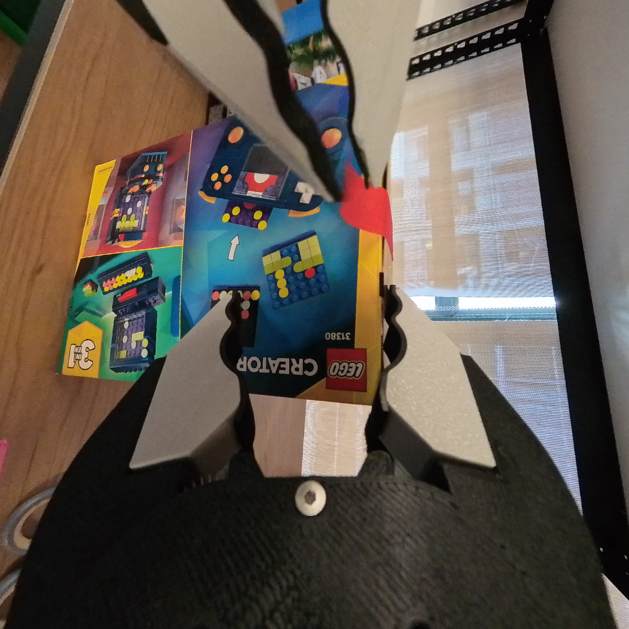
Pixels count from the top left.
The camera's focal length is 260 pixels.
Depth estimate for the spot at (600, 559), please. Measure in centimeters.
43.8 centimeters, roughly.

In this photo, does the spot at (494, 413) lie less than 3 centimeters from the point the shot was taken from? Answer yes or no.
no

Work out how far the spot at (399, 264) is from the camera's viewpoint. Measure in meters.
It's about 0.694 meters away.

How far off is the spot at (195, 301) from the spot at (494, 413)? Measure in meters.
Straight line: 0.162 meters.

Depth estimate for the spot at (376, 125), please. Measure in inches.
I'd estimate 3.0 inches.

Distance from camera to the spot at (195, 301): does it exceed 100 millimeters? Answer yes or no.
yes

